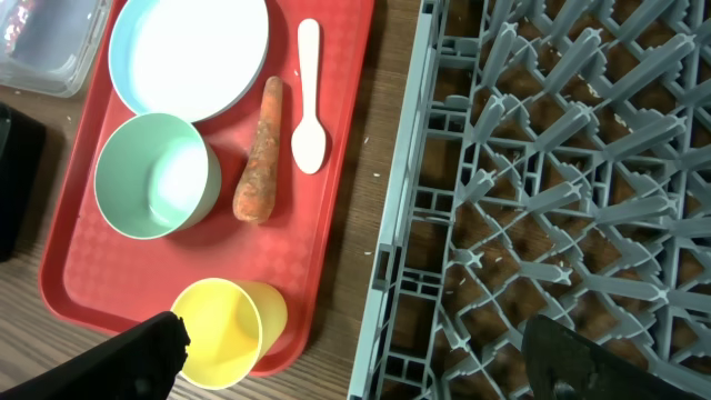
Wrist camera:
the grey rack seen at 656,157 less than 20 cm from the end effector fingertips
No.
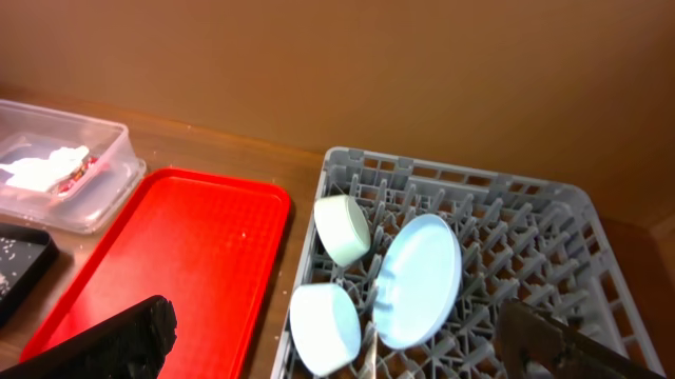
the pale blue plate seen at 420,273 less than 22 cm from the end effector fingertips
No.
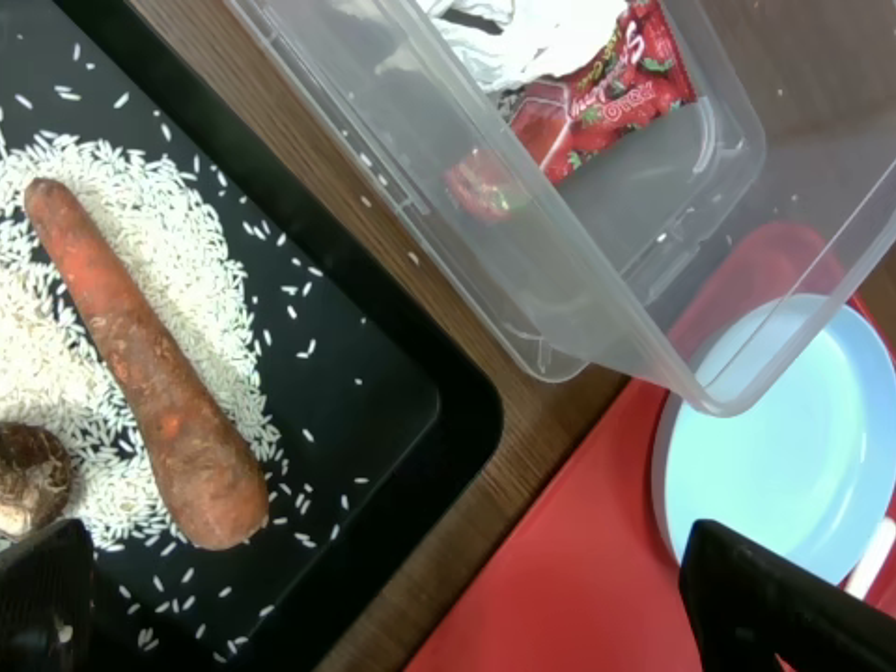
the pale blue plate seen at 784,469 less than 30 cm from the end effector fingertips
No.
